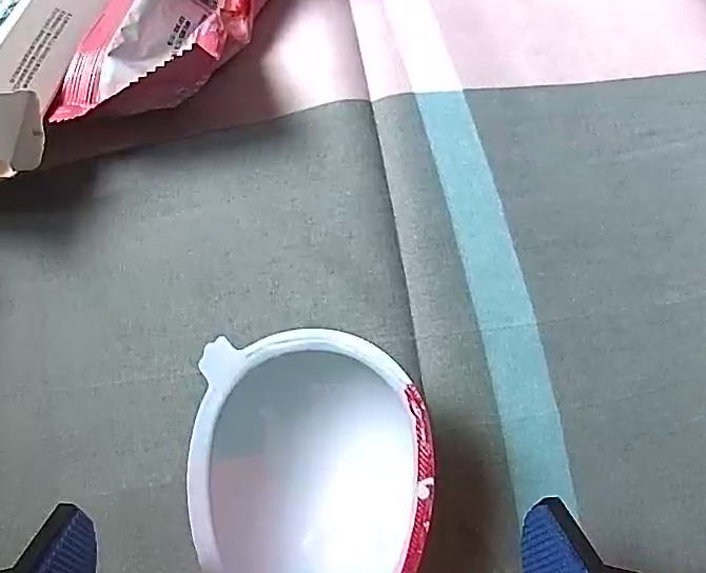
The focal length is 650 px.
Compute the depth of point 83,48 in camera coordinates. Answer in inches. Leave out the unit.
6.9
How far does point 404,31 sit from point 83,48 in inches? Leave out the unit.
4.0
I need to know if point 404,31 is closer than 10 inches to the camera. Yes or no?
yes
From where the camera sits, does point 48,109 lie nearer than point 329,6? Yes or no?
yes
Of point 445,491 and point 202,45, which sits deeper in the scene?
point 202,45
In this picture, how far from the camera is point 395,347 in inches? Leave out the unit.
6.2
